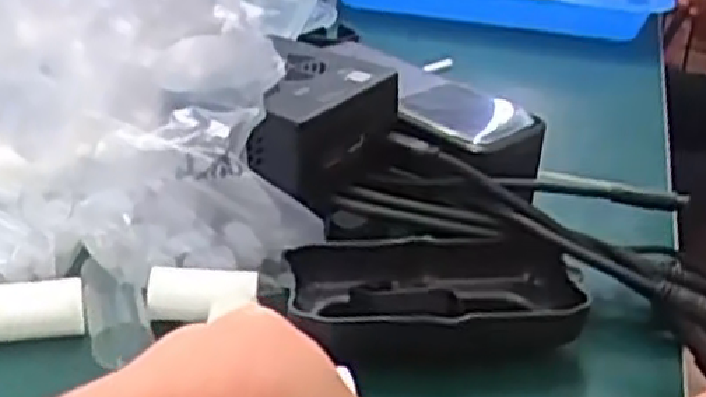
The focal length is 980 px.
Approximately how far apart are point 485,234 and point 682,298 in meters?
0.080

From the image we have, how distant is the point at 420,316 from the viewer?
34.0cm

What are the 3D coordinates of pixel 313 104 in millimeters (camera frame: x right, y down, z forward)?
(-16, -38, 391)

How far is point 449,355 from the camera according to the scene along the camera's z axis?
1.154ft

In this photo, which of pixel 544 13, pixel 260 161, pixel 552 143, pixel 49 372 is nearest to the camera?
pixel 49 372

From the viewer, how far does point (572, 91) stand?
62.3 centimetres

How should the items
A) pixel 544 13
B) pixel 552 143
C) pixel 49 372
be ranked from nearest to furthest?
pixel 49 372 → pixel 552 143 → pixel 544 13

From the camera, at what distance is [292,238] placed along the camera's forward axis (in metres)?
0.381

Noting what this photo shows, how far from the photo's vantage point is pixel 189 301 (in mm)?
364

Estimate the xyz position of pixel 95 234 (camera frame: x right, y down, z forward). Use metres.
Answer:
(-0.101, 0.014, 0.386)

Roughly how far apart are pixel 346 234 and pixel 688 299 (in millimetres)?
131

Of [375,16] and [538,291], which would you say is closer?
[538,291]

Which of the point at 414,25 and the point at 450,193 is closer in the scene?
the point at 450,193

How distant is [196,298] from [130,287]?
37 mm

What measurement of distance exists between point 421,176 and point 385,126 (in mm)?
29

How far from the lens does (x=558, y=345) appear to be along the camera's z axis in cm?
36.2

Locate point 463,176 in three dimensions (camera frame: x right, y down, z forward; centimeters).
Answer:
(4.5, -0.9, 40.1)

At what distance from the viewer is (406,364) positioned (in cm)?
34.9

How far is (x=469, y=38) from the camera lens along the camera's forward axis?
2.313ft

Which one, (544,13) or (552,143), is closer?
(552,143)

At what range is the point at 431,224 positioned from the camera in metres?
0.397

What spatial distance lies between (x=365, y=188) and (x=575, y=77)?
0.921ft

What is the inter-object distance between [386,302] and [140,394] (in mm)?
207
